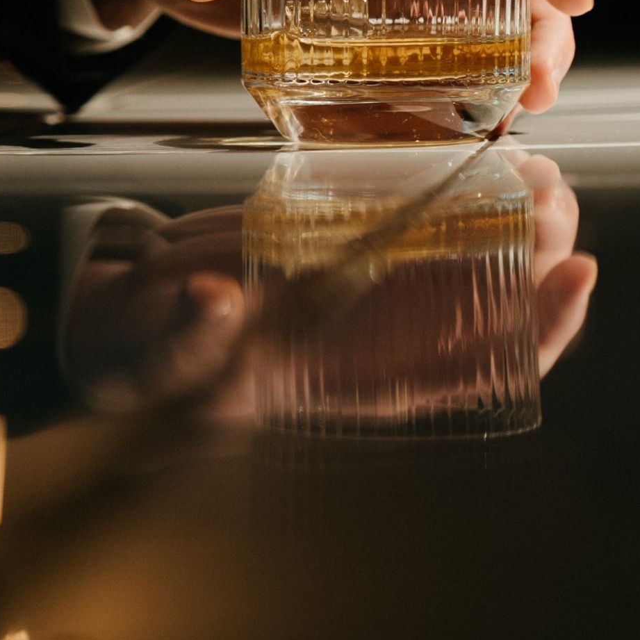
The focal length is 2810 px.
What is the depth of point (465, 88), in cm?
78.7
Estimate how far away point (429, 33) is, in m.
0.80
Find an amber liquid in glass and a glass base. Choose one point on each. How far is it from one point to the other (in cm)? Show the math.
Amber liquid in glass: at (385, 58), depth ~ 78.6 cm
Glass base: at (383, 110), depth ~ 79.9 cm
Offset across the image ~ 1.5 cm
Depth offset = 79.9 - 78.6 = 1.3 cm
Total distance = sqrt(offset across the image**2 + depth offset**2) = sqrt(1.5**2 + 1.3**2) = 2.0 cm
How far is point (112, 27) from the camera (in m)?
0.99
